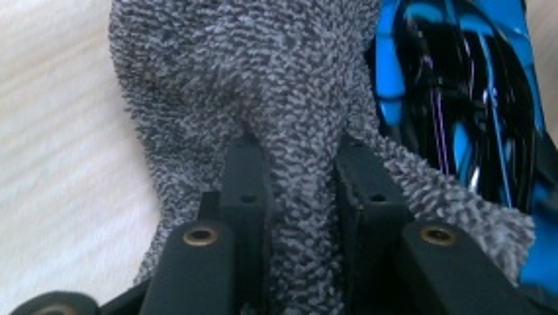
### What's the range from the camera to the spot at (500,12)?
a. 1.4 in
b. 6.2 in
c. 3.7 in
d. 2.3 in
b.

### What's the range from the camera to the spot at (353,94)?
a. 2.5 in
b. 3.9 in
b.

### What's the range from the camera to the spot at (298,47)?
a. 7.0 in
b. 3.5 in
b.

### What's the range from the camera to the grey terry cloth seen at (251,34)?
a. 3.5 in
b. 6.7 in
a.

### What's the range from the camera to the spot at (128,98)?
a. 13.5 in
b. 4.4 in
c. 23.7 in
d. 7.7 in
b.

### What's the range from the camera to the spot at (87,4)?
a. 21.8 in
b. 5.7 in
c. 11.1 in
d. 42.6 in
b.

